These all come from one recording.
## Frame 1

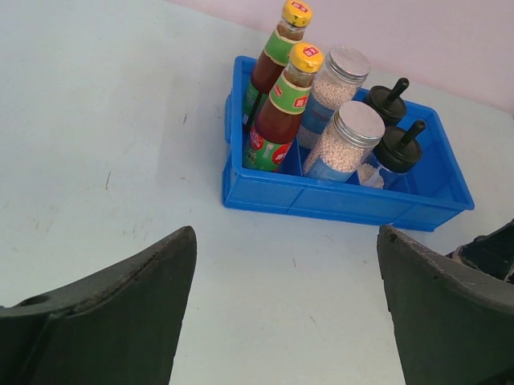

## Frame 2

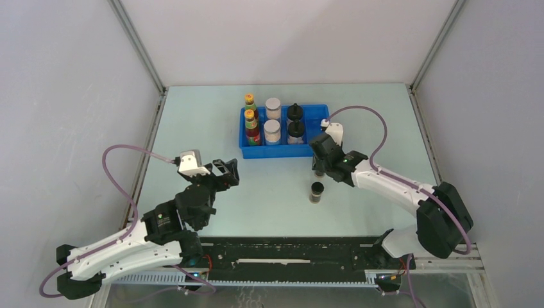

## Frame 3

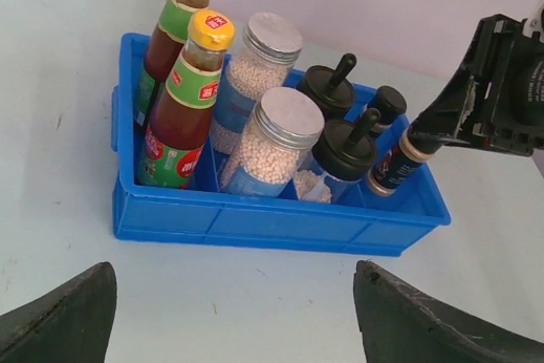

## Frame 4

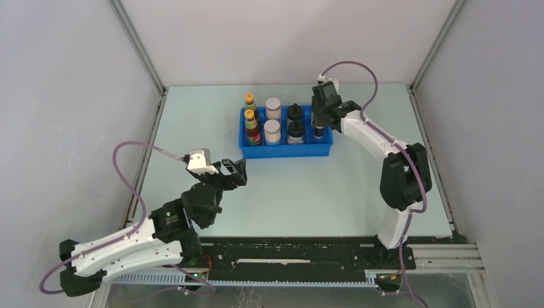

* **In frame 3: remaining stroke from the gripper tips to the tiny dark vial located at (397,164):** 273 millimeters
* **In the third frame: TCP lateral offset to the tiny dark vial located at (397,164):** 173 millimeters to the right
